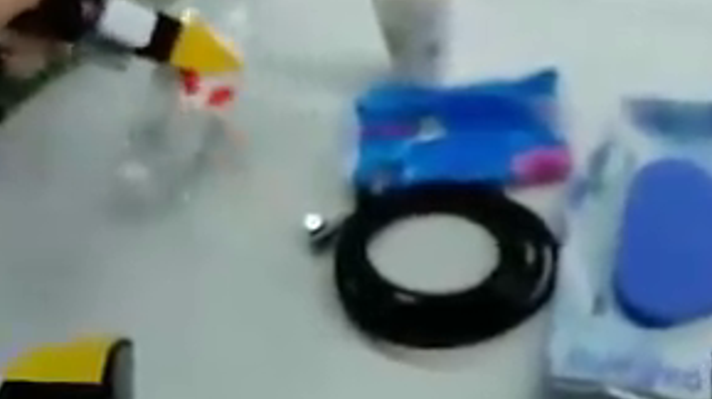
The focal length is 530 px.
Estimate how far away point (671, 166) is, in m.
0.274
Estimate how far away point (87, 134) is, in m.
0.432
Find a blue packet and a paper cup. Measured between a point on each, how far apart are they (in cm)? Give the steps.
Blue packet: at (489, 131), depth ≈ 32.2 cm
Paper cup: at (412, 1), depth ≈ 35.1 cm
Difference across the image ≈ 10.0 cm
Depth difference = 35.1 - 32.2 = 2.9 cm
Straight-line distance = sqrt(difference across the image^2 + depth difference^2) = sqrt(10.0^2 + 2.9^2) = 10.4 cm
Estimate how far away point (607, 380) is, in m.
0.171
